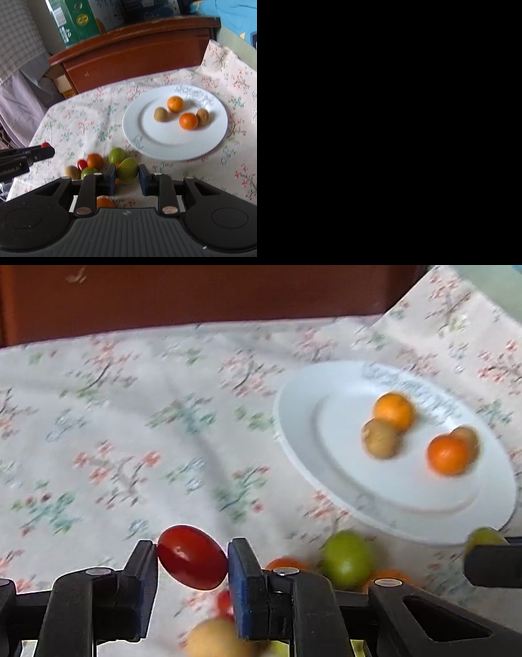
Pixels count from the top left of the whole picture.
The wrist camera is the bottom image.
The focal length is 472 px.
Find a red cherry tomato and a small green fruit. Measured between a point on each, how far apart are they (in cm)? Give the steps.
Red cherry tomato: pixel (191, 556), depth ≈ 14.0 cm
Small green fruit: pixel (484, 537), depth ≈ 18.8 cm
Offset in the image plane ≈ 13.7 cm
Depth offset = 18.8 − 14.0 = 4.8 cm
Straight-line distance = √(offset in the image plane² + depth offset²) = √(13.7² + 4.8²) = 14.5 cm
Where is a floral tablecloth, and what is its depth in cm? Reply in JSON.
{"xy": [45, 457], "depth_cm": 30.2}
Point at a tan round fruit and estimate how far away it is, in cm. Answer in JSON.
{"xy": [218, 646], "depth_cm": 19.4}
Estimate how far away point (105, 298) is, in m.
0.38
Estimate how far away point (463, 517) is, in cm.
28.5
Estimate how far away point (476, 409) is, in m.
0.40
